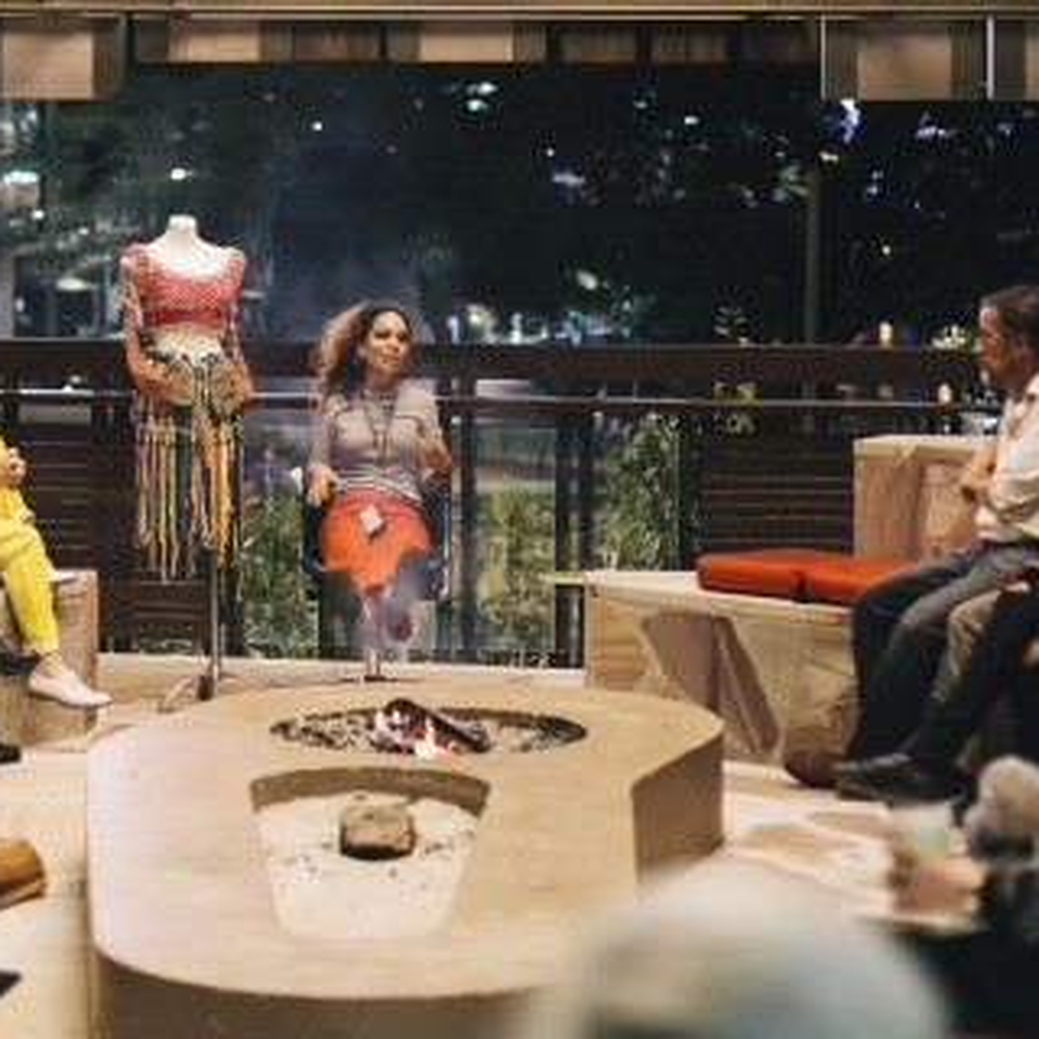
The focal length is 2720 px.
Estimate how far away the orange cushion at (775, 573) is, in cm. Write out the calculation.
Opposite edges: (698, 557), (836, 557)
Physical span ≈ 34.4 cm
Apparent span = 836 − 698 = 138 px
Depth = focal length × physical span ÷ apparent span = 2720 × 34.4 ÷ 138 = 678.0 cm
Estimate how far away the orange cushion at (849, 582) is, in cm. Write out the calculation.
Opposite edges: (804, 570), (901, 570)
Physical span ≈ 23.3 cm
Apparent span = 901 − 804 = 97 px
Depth = focal length × physical span ÷ apparent span = 2720 × 23.3 ÷ 97 = 653.4 cm
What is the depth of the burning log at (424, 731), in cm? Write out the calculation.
Opposite edges: (379, 708), (482, 753)
Physical span ≈ 22.2 cm
Apparent span = √((482 − 379)² + (753 − 708)²) = 112 px
Depth = focal length × physical span ÷ apparent span = 2720 × 22.2 ÷ 112 = 539.1 cm
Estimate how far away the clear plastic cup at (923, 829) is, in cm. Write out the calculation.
Opposite edges: (888, 829), (956, 829)
Physical span ≈ 5.7 cm
Apparent span = 956 − 888 = 68 px
Depth = focal length × physical span ÷ apparent span = 2720 × 5.7 ÷ 68 = 228.0 cm
